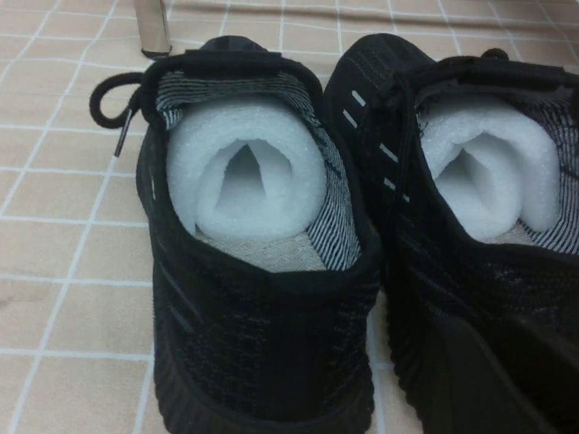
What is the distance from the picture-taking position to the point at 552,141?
0.235m

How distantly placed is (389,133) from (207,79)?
3.57 inches

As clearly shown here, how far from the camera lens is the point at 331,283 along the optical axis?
0.487ft

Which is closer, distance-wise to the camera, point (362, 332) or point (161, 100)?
point (362, 332)

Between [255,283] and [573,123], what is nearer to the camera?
[255,283]

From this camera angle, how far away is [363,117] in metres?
0.281

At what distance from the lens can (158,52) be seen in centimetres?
40.3

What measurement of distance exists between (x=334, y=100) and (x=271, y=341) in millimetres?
199

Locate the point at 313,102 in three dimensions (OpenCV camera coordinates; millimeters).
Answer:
(9, -45, 214)

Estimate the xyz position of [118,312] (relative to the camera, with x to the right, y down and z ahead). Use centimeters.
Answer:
(-7.9, 4.4, 24.9)

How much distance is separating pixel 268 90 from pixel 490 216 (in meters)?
0.125

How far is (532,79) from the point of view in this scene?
20.2 cm

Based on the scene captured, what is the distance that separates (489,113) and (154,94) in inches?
5.25

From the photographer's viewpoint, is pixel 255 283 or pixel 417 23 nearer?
pixel 255 283

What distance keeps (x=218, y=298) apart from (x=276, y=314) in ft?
0.066

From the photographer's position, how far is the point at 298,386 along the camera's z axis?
169 millimetres

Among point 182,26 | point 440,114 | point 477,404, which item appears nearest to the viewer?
point 477,404

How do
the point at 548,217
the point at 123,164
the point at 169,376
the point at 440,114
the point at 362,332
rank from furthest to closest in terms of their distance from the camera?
the point at 123,164
the point at 548,217
the point at 440,114
the point at 169,376
the point at 362,332

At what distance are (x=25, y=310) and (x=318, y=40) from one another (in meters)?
0.304

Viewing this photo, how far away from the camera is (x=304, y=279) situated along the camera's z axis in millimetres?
148

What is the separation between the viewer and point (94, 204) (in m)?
0.297

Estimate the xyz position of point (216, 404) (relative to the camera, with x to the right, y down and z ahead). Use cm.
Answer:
(-2.4, 6.2, 17.9)

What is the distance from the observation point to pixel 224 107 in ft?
0.706
